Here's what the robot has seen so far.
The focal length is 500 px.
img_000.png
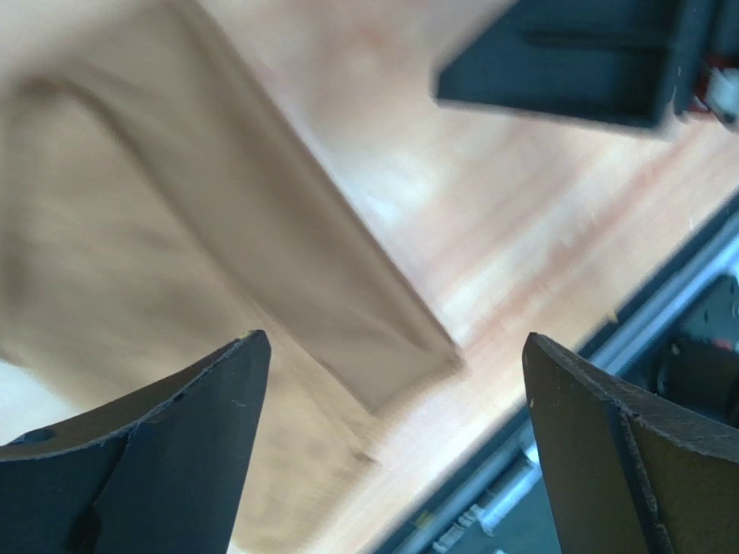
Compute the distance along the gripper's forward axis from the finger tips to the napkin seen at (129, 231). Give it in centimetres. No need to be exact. ~8 cm.
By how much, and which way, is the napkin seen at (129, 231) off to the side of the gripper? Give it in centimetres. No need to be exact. Left by 12 cm.
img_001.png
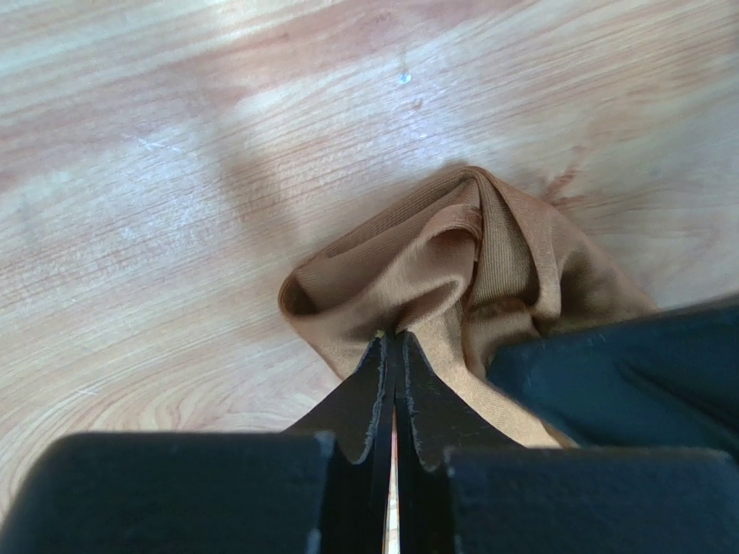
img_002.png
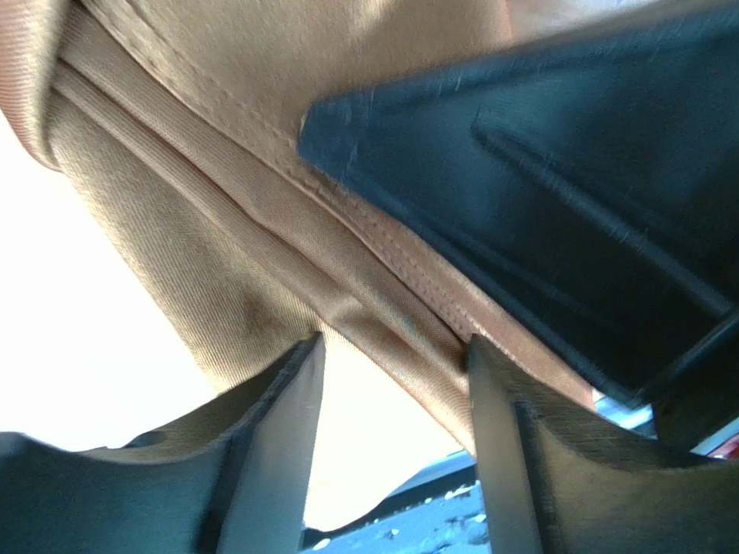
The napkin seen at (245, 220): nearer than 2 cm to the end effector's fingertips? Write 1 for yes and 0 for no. 0
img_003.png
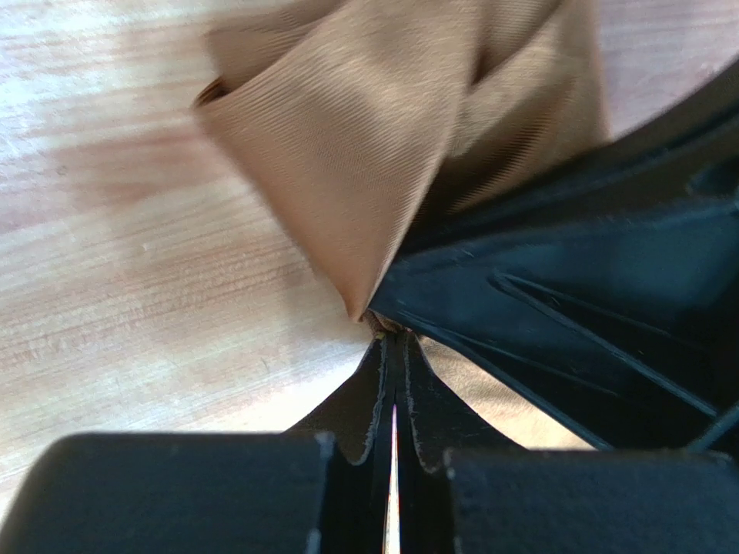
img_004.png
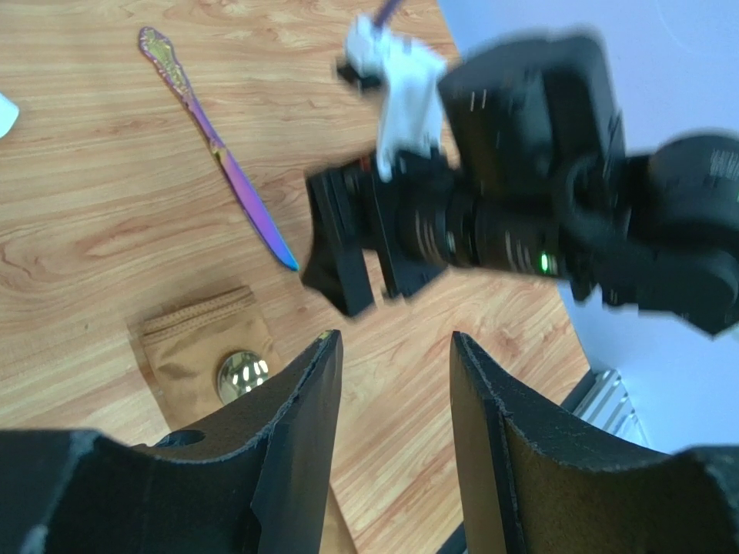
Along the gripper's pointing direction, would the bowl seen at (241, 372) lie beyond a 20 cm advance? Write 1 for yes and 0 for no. 0
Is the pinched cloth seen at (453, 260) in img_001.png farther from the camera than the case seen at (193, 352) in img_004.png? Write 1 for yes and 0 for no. 0
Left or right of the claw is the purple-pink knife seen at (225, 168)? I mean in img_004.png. Left.
